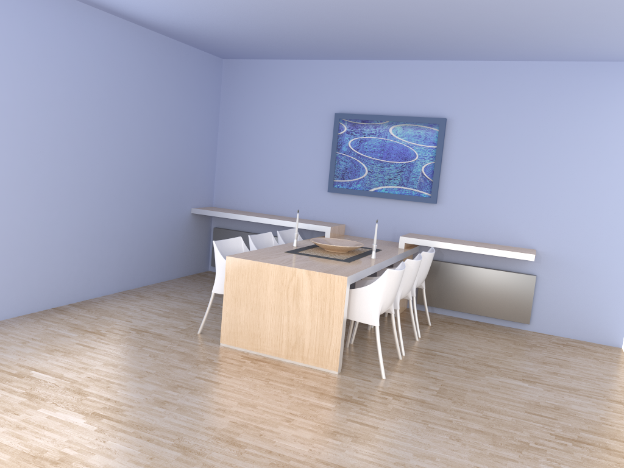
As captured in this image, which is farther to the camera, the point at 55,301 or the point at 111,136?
the point at 111,136

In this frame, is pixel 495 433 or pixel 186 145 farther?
pixel 186 145

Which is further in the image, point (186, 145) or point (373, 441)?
point (186, 145)

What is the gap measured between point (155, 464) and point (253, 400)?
0.87m

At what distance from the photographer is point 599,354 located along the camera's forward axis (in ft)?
16.2

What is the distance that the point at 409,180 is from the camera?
586 cm

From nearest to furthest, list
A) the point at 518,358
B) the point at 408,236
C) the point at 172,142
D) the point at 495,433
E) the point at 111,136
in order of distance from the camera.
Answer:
the point at 495,433 → the point at 518,358 → the point at 111,136 → the point at 408,236 → the point at 172,142

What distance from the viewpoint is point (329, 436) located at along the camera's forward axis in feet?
9.79

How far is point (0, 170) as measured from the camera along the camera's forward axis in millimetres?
4217

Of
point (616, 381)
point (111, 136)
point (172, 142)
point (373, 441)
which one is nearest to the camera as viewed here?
point (373, 441)

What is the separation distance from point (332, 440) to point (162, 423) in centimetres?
93

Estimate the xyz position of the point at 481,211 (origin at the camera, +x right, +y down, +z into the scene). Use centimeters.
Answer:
(178, -24, 565)

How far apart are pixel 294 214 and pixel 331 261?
2.20 metres

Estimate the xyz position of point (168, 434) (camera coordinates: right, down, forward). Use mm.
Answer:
(-754, 1055, 2839)

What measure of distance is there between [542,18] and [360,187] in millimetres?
2628

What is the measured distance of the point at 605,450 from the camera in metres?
3.10

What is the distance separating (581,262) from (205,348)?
12.2ft

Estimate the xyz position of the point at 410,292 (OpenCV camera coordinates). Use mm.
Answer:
(877, 519, 4815)

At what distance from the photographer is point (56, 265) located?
4.83 metres

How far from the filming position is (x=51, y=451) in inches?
102

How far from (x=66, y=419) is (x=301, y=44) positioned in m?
4.15

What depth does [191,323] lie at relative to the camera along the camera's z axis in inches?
188

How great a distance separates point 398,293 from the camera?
14.6 feet
